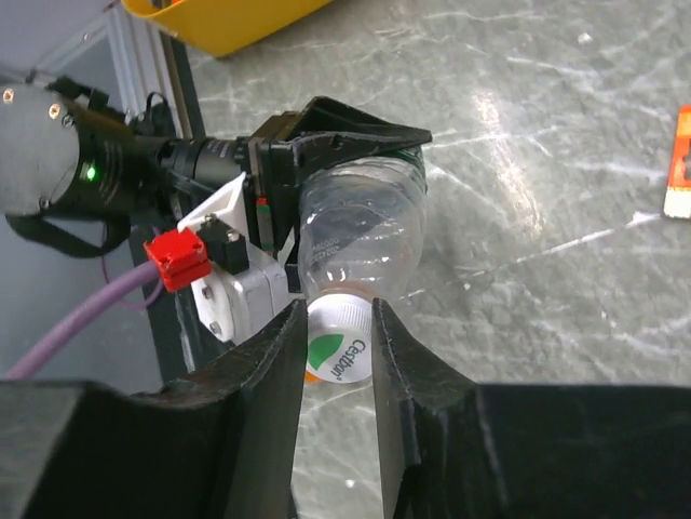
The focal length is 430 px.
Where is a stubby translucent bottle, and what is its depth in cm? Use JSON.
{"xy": [361, 205], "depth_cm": 19.7}
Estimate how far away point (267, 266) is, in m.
0.18
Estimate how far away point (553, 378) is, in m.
0.39
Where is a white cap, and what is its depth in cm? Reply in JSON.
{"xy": [339, 324], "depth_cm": 14.8}
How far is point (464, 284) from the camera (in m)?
0.42
